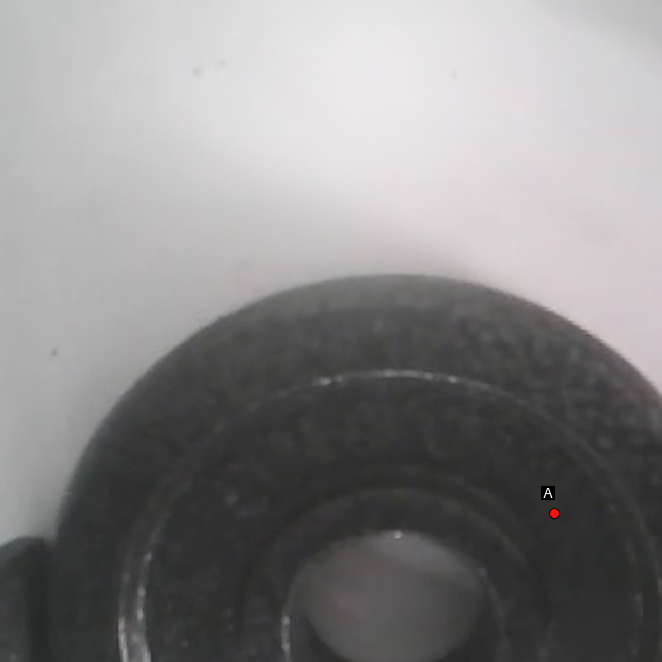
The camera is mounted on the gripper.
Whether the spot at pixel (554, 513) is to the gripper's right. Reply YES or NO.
YES
